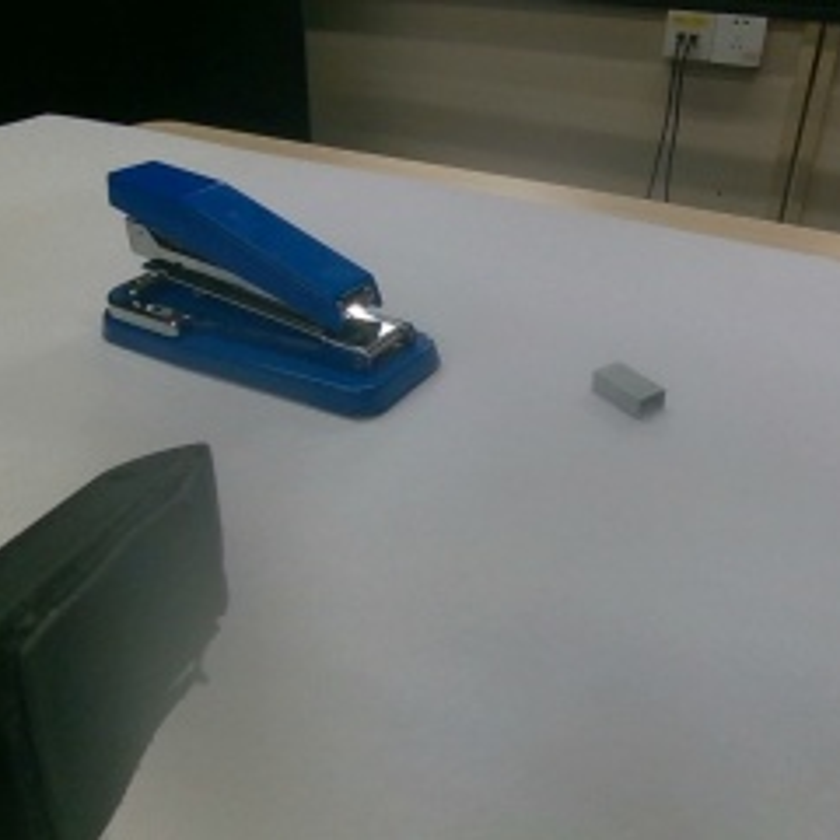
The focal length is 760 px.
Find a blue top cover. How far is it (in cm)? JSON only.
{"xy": [187, 204], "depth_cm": 26.8}
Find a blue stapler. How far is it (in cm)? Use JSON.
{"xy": [250, 306], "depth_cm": 27.5}
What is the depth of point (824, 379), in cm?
28.2
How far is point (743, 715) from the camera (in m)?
0.17
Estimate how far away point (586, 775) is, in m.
0.15
